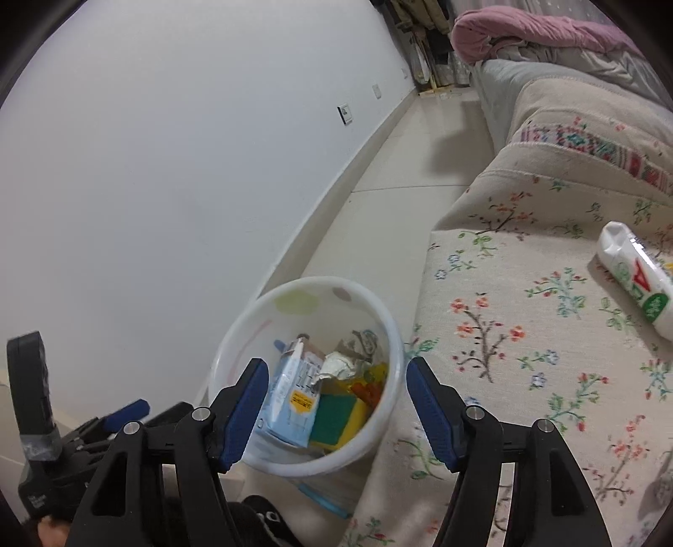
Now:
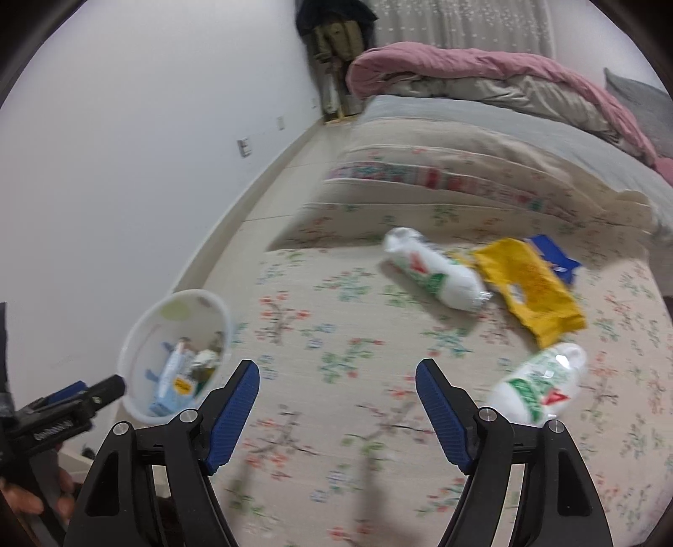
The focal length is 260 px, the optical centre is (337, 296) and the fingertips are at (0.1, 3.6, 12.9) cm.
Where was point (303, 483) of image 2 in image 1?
out of view
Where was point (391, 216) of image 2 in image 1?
[598, 204]
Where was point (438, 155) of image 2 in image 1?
[636, 137]
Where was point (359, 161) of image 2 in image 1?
[561, 125]
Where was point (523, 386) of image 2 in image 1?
out of view
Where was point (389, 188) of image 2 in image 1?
[597, 168]
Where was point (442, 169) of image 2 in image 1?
[642, 155]
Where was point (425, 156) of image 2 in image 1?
[626, 135]
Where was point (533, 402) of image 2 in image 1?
out of view
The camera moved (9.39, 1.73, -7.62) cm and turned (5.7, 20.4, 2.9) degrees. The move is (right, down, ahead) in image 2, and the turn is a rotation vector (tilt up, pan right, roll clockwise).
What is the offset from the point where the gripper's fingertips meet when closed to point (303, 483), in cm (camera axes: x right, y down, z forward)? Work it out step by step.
Match in image 1: out of view, so can't triangulate
Depth ~ 14.4 cm
Right of the camera ~ -2.3 cm
Down from the camera ~ 12.9 cm
Offset = (right, down, depth) - fingertips = (-2.3, 12.9, 14.4) - (0.1, 3.6, 12.9) = (-2.4, 9.3, 1.5) cm
Between the fingers? no
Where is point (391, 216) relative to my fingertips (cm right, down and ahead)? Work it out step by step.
Match in image 1: (598, 204)
Lens distortion: too large to triangulate
Depth ~ 26.6 cm
Right of the camera ~ 5.7 cm
Down from the camera ~ -8.6 cm
Offset = (right, down, depth) - fingertips = (5.7, -8.6, 26.6) - (0.1, 3.6, 12.9) = (5.6, -12.2, 13.7) cm
Between the fingers? no
